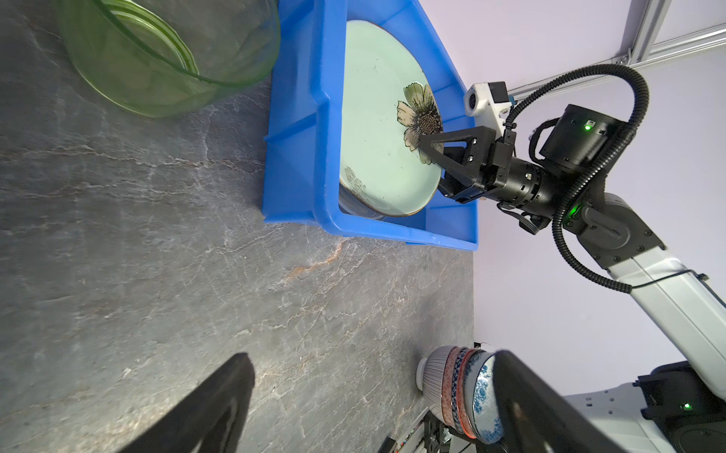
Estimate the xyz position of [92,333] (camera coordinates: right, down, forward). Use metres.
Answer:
(-0.154, 0.058, 0.143)

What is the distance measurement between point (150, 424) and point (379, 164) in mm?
268

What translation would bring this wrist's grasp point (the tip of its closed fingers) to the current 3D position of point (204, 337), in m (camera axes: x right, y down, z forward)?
(-0.119, 0.028, 0.093)

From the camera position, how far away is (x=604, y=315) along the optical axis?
627 millimetres

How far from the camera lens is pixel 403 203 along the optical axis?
0.305 m

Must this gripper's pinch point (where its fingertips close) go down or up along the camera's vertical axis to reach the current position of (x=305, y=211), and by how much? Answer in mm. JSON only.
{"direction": "up", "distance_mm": 58}

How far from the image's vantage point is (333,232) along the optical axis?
0.169 meters

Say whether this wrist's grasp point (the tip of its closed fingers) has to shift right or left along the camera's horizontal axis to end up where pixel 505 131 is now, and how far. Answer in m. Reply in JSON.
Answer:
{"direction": "right", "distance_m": 0.158}

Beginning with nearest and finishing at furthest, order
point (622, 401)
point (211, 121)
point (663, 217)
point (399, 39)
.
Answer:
point (211, 121) → point (399, 39) → point (622, 401) → point (663, 217)

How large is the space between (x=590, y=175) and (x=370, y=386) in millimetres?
353

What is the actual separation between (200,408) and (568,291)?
32.85 inches

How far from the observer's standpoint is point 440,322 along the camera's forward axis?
0.547m

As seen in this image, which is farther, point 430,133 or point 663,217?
point 663,217

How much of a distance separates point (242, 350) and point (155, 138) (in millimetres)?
159

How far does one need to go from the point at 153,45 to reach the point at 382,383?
41.0 centimetres

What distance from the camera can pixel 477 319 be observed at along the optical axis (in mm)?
774

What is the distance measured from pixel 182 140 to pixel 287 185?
0.076 meters

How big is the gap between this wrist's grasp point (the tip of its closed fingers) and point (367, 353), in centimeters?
26.6

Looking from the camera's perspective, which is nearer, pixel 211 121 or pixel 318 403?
pixel 211 121

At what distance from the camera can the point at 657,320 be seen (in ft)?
0.952

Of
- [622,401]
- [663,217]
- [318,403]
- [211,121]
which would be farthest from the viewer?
[663,217]

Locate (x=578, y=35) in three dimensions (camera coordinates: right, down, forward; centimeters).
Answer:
(48.5, -40.4, 59.0)

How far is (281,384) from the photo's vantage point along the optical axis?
0.234 metres

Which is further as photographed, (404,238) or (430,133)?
(430,133)

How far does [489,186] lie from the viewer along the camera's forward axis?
0.971 feet

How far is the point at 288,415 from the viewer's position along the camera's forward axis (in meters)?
0.237

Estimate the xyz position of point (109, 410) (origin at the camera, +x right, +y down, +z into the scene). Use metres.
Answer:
(-0.148, 0.101, 0.147)
